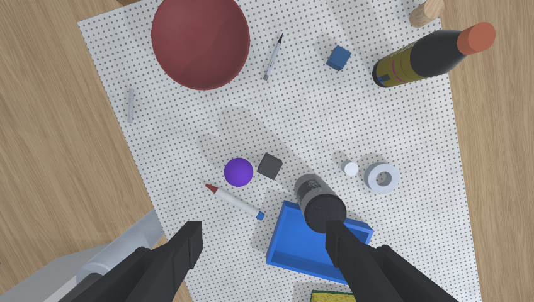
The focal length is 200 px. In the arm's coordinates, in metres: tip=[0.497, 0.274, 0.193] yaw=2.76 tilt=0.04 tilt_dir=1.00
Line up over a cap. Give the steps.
Cap: pixel (349, 167)
Where the gripper would land: (265, 165)
Gap right in the image ≈ 0.168 m
Gap up in the image ≈ -0.009 m
Image right, in the arm's axes = (cos(yaw), sin(yaw)) = (cos(2.76), sin(2.76)) = (-0.928, 0.372)
Image up, in the arm's axes = (-sin(yaw), cos(yaw)) = (-0.372, -0.928)
Move = gap right × image right + gap up × image up = 0.168 × (-0.928, 0.372) + (-0.009) × (-0.372, -0.928) = (-0.153, 0.071) m
Target = tip + move = (0.497, 0.274) + (-0.153, 0.071) = (0.344, 0.345) m
Length of the move = √((-0.153)² + 0.071²) = 0.169 m
Lined up before the move (within 0.02 m)? 0.169 ≥ 0.02, so no
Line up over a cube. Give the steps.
Cube: pixel (269, 166)
Where the gripper would land: (265, 165)
Gap right in the image ≈ 0.009 m
Gap up in the image ≈ -0.001 m
Image right, in the arm's axes = (cos(yaw), sin(yaw)) = (cos(2.76), sin(2.76)) = (-0.928, 0.372)
Image up, in the arm's axes = (-sin(yaw), cos(yaw)) = (-0.372, -0.928)
Move = gap right × image right + gap up × image up = 0.009 × (-0.928, 0.372) + (-0.001) × (-0.372, -0.928) = (-0.008, 0.004) m
Target = tip + move = (0.497, 0.274) + (-0.008, 0.004) = (0.489, 0.278) m
Length of the move = √((-0.008)² + 0.004²) = 0.009 m
Lined up before the move (within 0.02 m)? 0.009 < 0.02, so yes
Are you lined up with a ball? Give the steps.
Ball: pixel (238, 172)
Where the gripper would land: (265, 165)
Gap right in the image ≈ -0.048 m
Gap up in the image ≈ -0.006 m
Image right, in the arm's axes = (cos(yaw), sin(yaw)) = (cos(2.76), sin(2.76)) = (-0.928, 0.372)
Image up, in the arm's axes = (-sin(yaw), cos(yaw)) = (-0.372, -0.928)
Move = gap right × image right + gap up × image up = -0.048 × (-0.928, 0.372) + (-0.006) × (-0.372, -0.928) = (0.047, -0.012) m
Target = tip + move = (0.497, 0.274) + (0.047, -0.012) = (0.544, 0.262) m
Length of the move = √(0.047² + (-0.012)²) = 0.049 m
Lined up (within 0.02 m)? 0.049 ≥ 0.02, so no
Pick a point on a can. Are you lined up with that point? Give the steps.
Can: pixel (318, 202)
Where the gripper would land: (265, 165)
Gap right in the image ≈ 0.081 m
Gap up in the image ≈ -0.038 m
Image right, in the arm's axes = (cos(yaw), sin(yaw)) = (cos(2.76), sin(2.76)) = (-0.928, 0.372)
Image up, in the arm's axes = (-sin(yaw), cos(yaw)) = (-0.372, -0.928)
Move = gap right × image right + gap up × image up = 0.081 × (-0.928, 0.372) + (-0.038) × (-0.372, -0.928) = (-0.061, 0.065) m
Target = tip + move = (0.497, 0.274) + (-0.061, 0.065) = (0.436, 0.339) m
Length of the move = √((-0.061)² + 0.065²) = 0.089 m
Lined up (within 0.02 m)? 0.089 ≥ 0.02, so no
